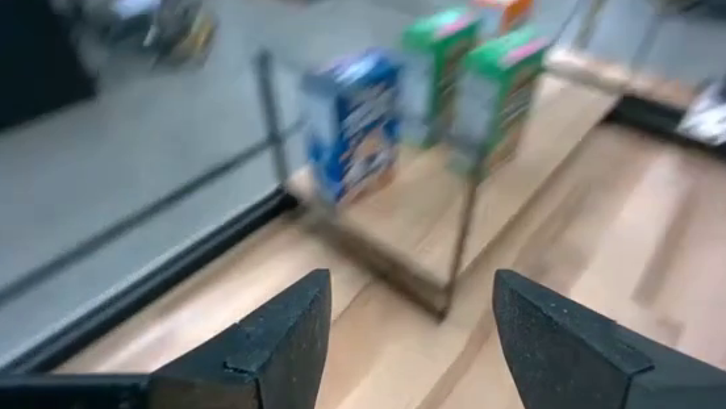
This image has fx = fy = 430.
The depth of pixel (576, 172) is 0.50 metres.
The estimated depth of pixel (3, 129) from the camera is 2.05 metres.
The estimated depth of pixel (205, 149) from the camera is 1.98 metres.
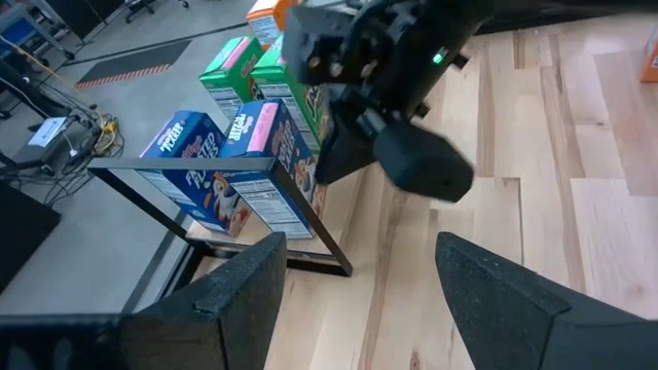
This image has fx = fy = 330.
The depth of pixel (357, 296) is 0.33 metres.
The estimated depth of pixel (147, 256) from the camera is 1.71 metres.
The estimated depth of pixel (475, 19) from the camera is 0.20 metres.
